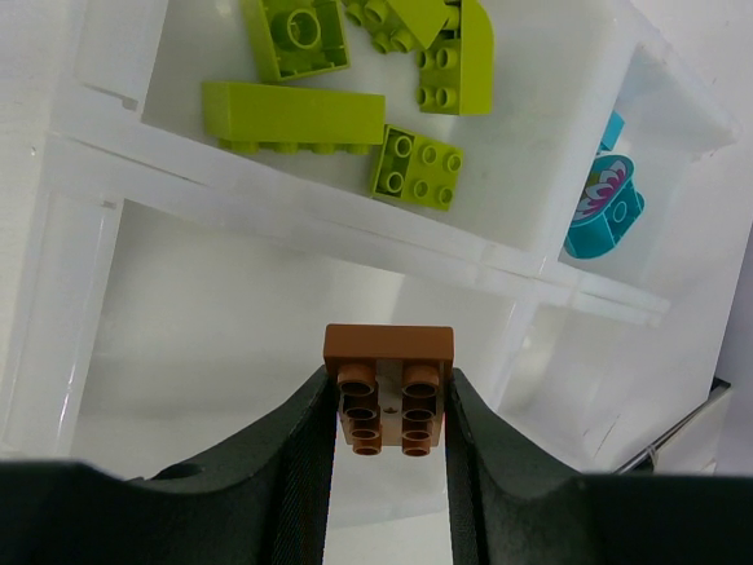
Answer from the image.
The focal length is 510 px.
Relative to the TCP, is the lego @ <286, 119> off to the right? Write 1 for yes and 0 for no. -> 0
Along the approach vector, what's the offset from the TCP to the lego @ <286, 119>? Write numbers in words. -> Nine centimetres
